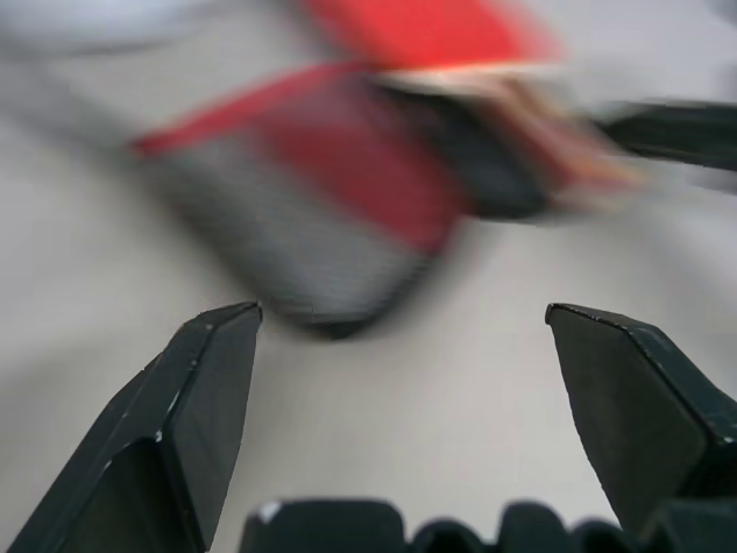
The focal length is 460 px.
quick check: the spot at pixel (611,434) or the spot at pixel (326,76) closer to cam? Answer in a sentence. The nearer to the camera, of the spot at pixel (611,434) and the spot at pixel (326,76), is the spot at pixel (611,434).
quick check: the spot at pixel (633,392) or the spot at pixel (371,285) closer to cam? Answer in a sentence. The nearer to the camera, of the spot at pixel (633,392) and the spot at pixel (371,285), is the spot at pixel (633,392).
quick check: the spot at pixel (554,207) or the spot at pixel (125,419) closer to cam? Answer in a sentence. The nearer to the camera, of the spot at pixel (554,207) and the spot at pixel (125,419), is the spot at pixel (125,419).
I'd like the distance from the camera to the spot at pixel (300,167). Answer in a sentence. The estimated depth of the spot at pixel (300,167) from the camera is 19.6 cm.
